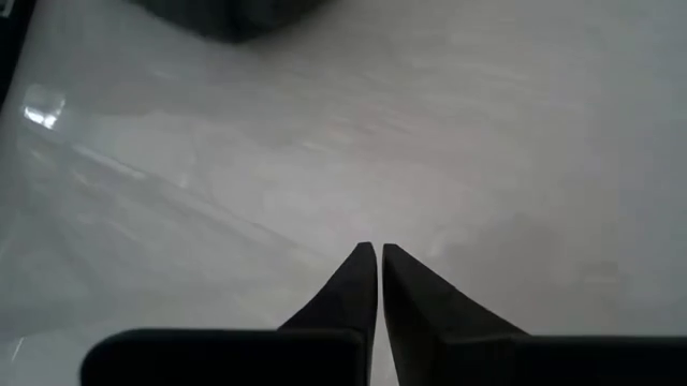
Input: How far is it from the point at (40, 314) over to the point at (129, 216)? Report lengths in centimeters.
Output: Approximately 16.1 cm.
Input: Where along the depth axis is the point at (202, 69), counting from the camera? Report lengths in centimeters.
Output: It's about 28.8 cm away.
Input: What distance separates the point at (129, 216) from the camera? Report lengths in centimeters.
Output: Estimated at 30.6 cm.
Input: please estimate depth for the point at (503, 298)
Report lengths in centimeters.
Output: Roughly 17.3 cm from the viewpoint.
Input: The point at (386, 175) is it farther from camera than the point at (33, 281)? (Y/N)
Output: N
